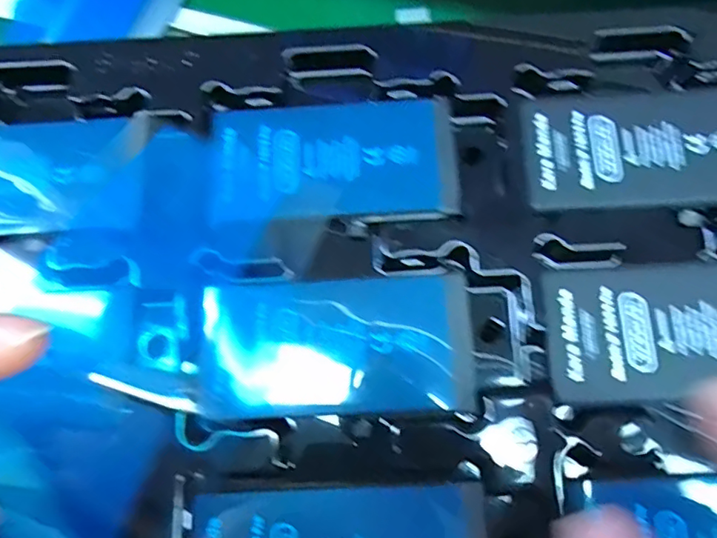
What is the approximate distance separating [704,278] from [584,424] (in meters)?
0.063

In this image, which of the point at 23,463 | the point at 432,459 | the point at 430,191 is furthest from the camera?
the point at 430,191

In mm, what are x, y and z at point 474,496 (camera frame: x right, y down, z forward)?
(34, 67, 156)

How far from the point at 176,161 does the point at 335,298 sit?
7.3 centimetres

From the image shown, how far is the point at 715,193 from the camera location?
0.175 m

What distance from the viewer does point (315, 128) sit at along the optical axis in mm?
189

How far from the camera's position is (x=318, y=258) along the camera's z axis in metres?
0.179

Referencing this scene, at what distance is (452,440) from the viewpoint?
0.524 ft

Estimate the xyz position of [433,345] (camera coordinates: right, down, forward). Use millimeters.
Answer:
(24, 24, 167)

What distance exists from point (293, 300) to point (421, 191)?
5.6 cm

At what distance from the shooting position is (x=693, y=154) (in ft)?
0.588

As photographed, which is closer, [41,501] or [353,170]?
[41,501]

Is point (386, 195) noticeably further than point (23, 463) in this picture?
Yes

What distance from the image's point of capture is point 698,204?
0.574 feet

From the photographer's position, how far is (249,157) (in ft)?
0.611

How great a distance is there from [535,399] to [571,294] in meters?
0.035

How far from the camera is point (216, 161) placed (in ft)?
0.605

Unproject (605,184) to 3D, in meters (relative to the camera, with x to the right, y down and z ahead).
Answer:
(0.083, -0.028, 0.178)

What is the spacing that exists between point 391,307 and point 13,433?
108mm

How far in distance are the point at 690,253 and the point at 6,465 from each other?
20.9 centimetres

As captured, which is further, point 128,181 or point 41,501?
point 128,181

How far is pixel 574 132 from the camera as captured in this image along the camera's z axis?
183mm

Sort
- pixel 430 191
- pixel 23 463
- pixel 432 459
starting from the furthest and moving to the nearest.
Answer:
1. pixel 430 191
2. pixel 432 459
3. pixel 23 463
